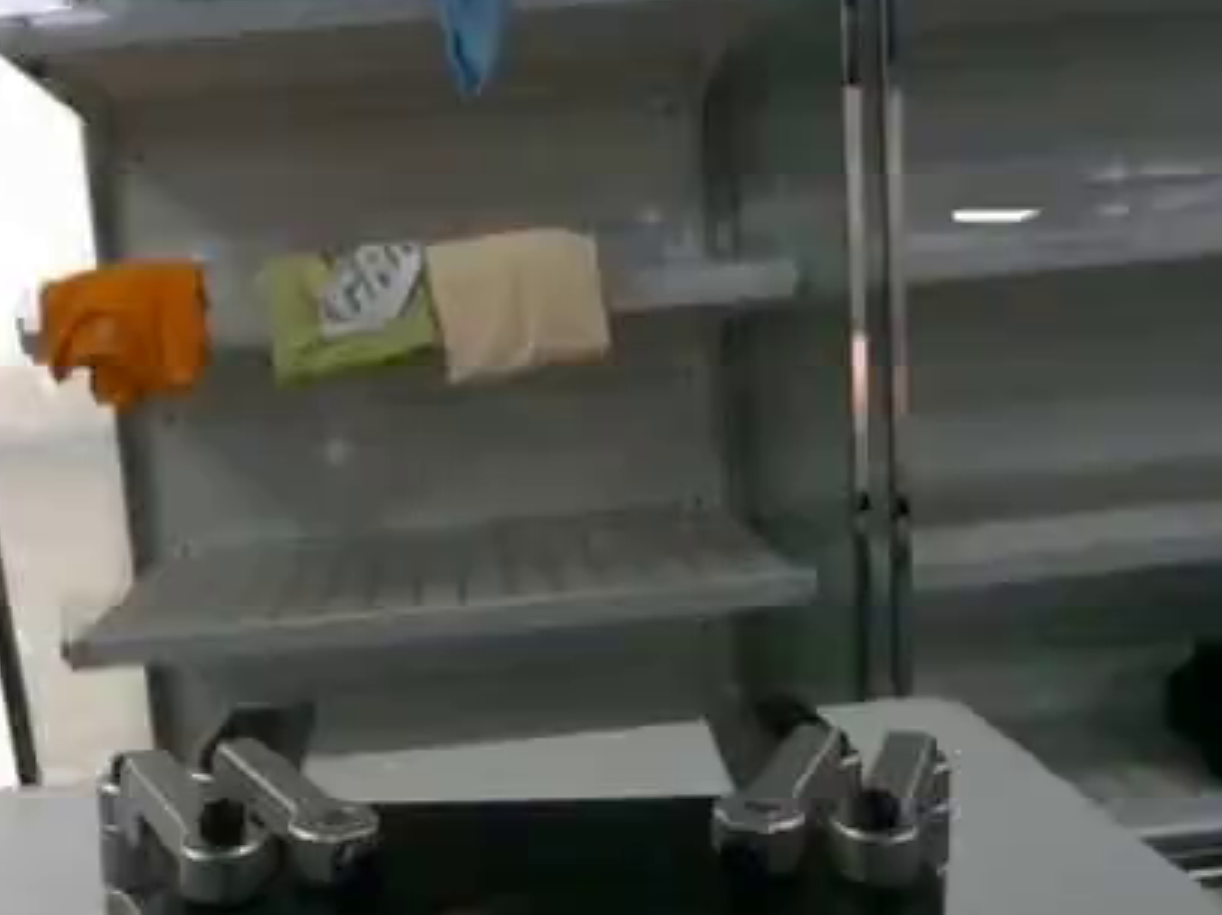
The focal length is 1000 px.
how wide the fabric seen at (517,280) is? A rough figure will do.
=> Just about 7 inches.
I'd like the distance from the camera to the fabric seen at (517,280). A rough figure will do.
=> The camera is 44 inches from the fabric seen at (517,280).
